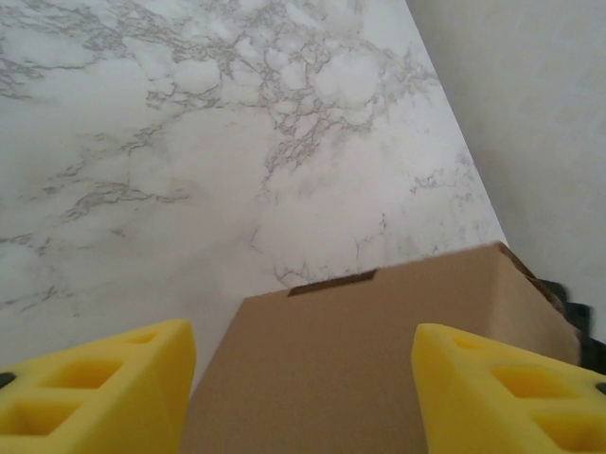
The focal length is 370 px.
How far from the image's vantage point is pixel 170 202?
21.5cm

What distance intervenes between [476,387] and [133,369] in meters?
0.060

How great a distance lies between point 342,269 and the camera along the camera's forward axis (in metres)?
0.298

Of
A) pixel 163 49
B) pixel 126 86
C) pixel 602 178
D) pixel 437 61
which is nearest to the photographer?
pixel 126 86

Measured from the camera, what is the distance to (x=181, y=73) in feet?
0.790

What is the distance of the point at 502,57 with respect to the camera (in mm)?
513

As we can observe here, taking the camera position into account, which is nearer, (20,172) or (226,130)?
(20,172)

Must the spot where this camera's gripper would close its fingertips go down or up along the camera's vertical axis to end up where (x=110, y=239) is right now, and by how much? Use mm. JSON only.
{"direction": "up", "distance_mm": 22}

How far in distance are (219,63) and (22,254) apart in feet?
0.579

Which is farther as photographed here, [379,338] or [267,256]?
[267,256]

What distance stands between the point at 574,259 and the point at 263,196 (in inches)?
20.99

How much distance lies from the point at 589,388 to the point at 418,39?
54.7 centimetres

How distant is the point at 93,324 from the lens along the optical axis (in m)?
0.174

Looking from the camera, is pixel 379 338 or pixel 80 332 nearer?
pixel 379 338

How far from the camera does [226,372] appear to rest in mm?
186

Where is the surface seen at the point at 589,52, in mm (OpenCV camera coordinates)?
(357, -215, 456)

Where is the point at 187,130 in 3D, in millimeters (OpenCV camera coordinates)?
(-72, -61, 234)

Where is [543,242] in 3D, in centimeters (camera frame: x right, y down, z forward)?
(37.6, 2.7, 57.1)

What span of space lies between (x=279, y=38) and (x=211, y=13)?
0.214 feet

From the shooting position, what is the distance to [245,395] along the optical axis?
0.535ft

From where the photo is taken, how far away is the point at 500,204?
58.6 centimetres

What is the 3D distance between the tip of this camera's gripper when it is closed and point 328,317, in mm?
75

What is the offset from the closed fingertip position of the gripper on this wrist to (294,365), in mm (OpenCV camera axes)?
(-4, 29, 61)

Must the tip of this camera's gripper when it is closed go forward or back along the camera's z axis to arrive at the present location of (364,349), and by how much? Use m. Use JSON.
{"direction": "forward", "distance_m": 0.044}

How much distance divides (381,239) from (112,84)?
9.59 inches

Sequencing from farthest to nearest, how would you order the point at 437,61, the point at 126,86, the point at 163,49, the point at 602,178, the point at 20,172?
the point at 437,61 > the point at 602,178 > the point at 163,49 > the point at 126,86 > the point at 20,172

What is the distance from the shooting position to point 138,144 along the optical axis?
0.210 m
